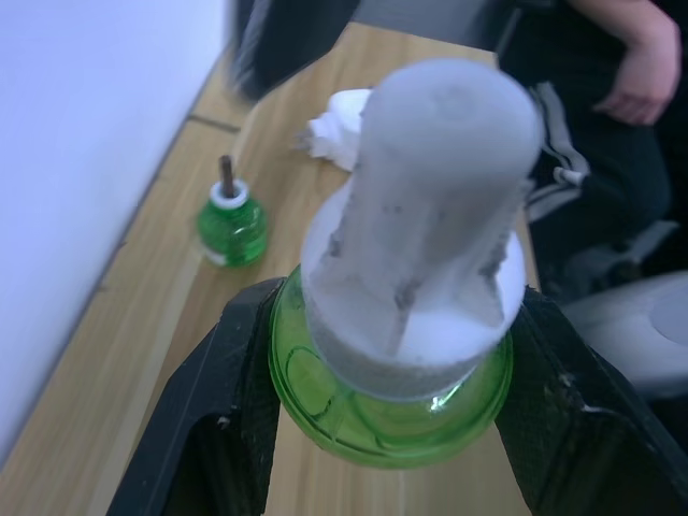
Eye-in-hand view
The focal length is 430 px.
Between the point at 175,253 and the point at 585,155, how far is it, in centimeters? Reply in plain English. I get 79.9 centimeters.
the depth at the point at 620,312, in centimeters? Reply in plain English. I'd estimate 32.5 centimeters.
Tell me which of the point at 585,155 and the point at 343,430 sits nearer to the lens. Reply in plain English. Pretty sure it's the point at 343,430.
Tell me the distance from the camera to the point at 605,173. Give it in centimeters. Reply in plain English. It's 78.0 centimeters away.
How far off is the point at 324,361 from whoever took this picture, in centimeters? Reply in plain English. Depth: 6.7 centimeters.
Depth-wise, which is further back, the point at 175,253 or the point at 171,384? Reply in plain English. It's the point at 175,253.
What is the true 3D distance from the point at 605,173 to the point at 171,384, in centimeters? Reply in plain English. 90.3 centimeters
